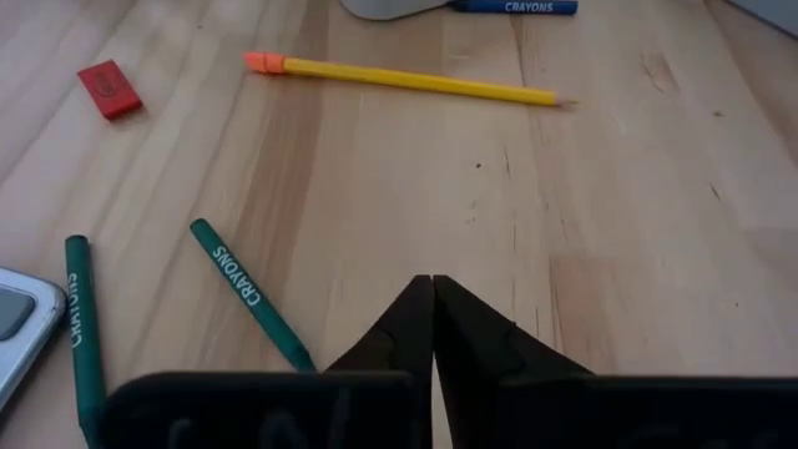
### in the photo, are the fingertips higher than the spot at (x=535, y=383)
Yes.

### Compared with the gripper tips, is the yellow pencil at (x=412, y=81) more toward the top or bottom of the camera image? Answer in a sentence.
The yellow pencil at (x=412, y=81) is nearer the top of the camera image than the gripper tips.

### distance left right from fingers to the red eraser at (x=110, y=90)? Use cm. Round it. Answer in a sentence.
The arm's lateral step to align the jaws with the red eraser at (x=110, y=90) is 17 cm to the left.

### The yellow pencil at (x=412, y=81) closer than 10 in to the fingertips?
yes

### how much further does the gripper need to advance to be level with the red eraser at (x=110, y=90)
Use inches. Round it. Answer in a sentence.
Depth-wise, along the approach, the red eraser at (x=110, y=90) lies in front of the fingers by 5 in.

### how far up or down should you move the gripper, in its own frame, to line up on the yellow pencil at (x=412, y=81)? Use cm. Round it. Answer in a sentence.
For the arm to point straight at the yellow pencil at (x=412, y=81), its up/down shift in the tool frame is 6 cm up.

